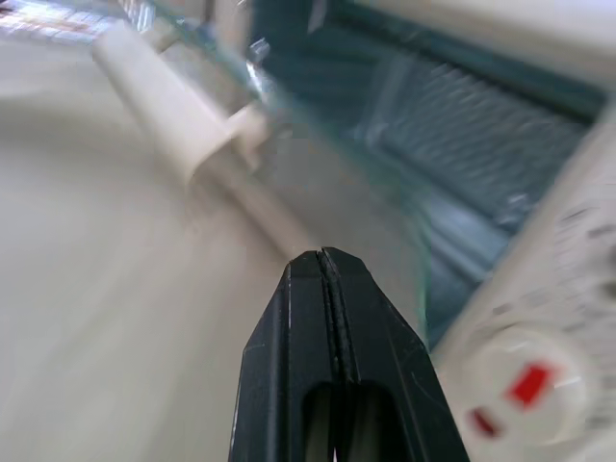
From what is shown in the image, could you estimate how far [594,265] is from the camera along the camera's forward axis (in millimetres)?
141

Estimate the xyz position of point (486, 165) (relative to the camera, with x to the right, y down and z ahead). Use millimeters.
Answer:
(199, -71, 409)

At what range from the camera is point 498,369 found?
0.572 feet

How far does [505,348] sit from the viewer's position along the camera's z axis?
171 mm

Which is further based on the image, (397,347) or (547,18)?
(547,18)

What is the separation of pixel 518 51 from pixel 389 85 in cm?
29.6

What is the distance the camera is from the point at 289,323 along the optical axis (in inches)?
2.58

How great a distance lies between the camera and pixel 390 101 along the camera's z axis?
45.7cm

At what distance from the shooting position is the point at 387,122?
472 mm

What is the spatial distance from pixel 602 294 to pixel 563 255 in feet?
0.061

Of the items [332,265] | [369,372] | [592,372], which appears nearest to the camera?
[369,372]

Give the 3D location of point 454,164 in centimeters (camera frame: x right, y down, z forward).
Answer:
(17.5, -7.7, 43.6)

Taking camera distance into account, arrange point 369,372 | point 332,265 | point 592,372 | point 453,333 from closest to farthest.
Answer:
point 369,372 < point 332,265 < point 592,372 < point 453,333

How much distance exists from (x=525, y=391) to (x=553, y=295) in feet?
0.146

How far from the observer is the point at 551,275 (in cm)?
15.4

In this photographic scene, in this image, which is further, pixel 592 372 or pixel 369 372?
pixel 592 372

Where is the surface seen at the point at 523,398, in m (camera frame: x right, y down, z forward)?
(0.096, 0.073, 0.164)

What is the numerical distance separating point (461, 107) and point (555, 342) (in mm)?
325

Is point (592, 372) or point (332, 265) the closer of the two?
point (332, 265)

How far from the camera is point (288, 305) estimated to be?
0.226ft

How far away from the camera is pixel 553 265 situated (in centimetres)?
15.3

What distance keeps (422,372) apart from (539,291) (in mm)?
127

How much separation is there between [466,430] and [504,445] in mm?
19
